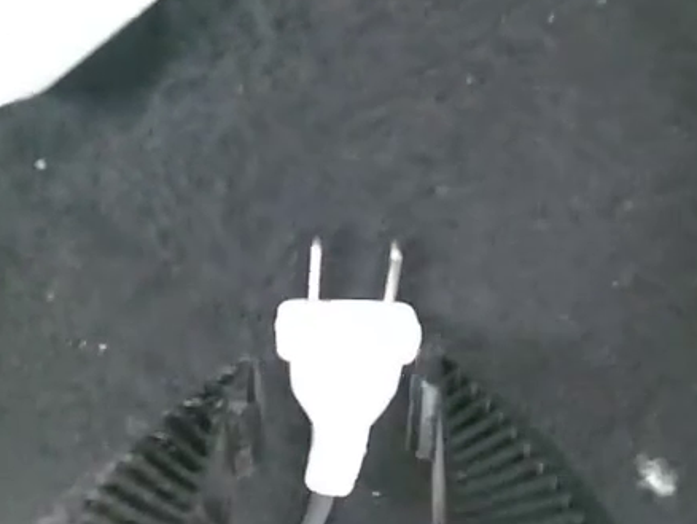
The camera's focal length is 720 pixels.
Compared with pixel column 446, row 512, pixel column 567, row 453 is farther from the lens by 53 mm.
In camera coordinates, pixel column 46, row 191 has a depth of 117 mm.
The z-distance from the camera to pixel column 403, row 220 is 124 mm.
